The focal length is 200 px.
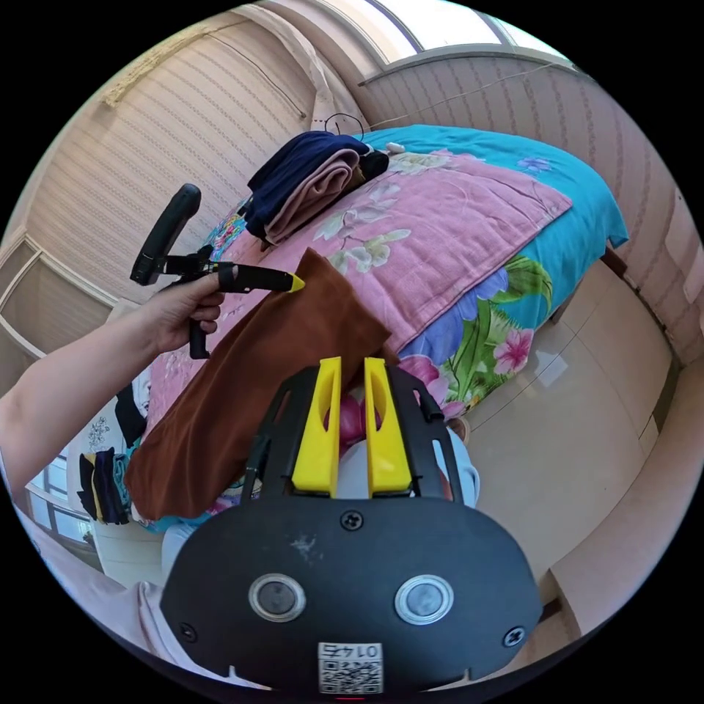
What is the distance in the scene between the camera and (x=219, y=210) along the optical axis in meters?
1.561

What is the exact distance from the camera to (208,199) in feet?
4.603

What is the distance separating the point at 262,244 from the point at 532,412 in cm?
120.9

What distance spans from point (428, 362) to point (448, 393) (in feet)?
0.195

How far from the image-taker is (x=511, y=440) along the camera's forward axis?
64.2 cm

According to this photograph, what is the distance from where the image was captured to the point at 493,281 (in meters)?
0.213

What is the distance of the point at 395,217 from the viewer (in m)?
0.316

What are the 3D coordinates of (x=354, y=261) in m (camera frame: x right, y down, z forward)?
(0.005, -0.161, 0.321)

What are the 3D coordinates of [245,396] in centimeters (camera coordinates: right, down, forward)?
(-18.2, 6.6, 32.1)

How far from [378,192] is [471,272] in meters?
0.330

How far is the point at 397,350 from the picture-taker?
24.4 centimetres

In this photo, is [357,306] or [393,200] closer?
[357,306]

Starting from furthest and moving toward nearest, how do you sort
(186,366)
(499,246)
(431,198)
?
(186,366)
(431,198)
(499,246)

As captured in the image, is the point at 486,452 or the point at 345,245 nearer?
the point at 345,245

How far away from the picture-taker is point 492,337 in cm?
23.5

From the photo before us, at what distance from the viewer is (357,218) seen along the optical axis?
0.370 m

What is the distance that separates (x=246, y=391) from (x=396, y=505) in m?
0.336

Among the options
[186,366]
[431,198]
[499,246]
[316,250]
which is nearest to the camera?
[499,246]

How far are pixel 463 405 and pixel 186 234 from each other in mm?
2719

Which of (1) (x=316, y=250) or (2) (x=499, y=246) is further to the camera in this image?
(1) (x=316, y=250)

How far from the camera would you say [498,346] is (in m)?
0.242

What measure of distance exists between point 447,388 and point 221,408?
15.42 inches

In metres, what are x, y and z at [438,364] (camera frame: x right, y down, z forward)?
(0.108, 0.009, 0.242)
